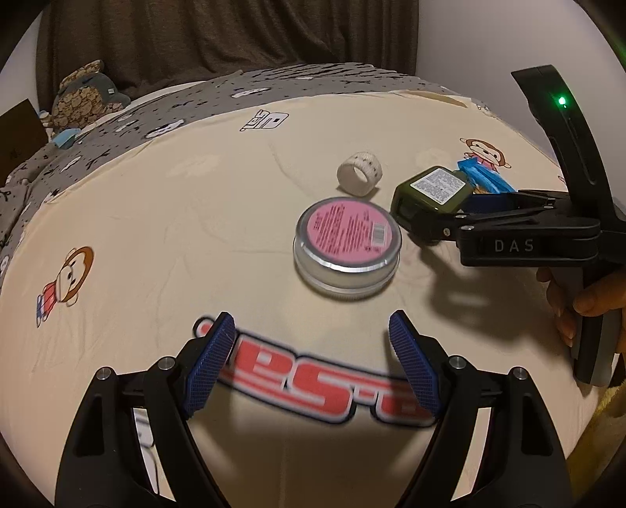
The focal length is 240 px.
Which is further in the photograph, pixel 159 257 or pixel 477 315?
pixel 159 257

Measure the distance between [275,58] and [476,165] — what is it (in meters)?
1.34

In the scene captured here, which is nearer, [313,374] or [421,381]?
[421,381]

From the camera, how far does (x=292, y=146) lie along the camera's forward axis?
0.892 ft

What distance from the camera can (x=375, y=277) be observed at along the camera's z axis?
0.436ft

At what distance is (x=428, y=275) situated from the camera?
0.499 feet

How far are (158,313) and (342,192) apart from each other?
178 mm

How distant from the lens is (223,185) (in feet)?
0.74

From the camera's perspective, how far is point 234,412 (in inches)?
3.88

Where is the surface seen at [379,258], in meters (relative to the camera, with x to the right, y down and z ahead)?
(0.036, 0.004, 0.131)

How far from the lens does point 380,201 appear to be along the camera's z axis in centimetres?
20.2

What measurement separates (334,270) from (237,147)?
0.770 feet

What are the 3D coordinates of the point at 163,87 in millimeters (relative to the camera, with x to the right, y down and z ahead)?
(-859, -935, 927)

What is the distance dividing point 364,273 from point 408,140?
25.2 cm

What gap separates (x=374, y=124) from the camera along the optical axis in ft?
1.05

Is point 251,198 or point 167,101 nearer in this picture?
point 251,198

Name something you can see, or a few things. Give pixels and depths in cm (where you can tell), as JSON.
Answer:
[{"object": "grey patterned blanket", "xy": [117, 128]}, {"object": "pink label", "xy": [347, 245], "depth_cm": 13.6}, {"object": "stuffed toy", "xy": [86, 93]}, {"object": "cream sheet", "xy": [157, 218], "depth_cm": 20.2}, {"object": "white tape roll", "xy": [360, 171], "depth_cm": 19.1}]

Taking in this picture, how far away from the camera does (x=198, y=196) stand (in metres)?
0.22
